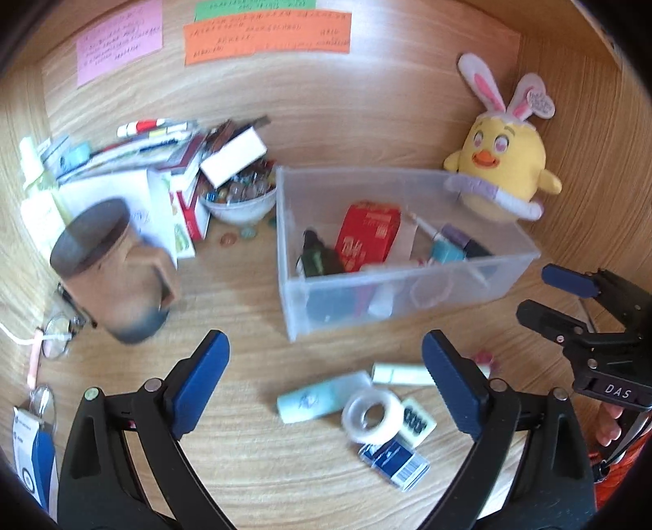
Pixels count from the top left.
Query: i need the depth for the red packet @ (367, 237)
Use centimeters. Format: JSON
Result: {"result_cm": 25}
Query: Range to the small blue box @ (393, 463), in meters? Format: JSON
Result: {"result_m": 0.13}
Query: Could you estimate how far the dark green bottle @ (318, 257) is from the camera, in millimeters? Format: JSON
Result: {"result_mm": 230}
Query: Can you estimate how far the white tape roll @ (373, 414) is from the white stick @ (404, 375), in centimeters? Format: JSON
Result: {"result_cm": 4}
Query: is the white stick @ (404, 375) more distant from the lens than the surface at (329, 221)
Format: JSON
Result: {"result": false}
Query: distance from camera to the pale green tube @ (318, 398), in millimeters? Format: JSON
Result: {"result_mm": 163}
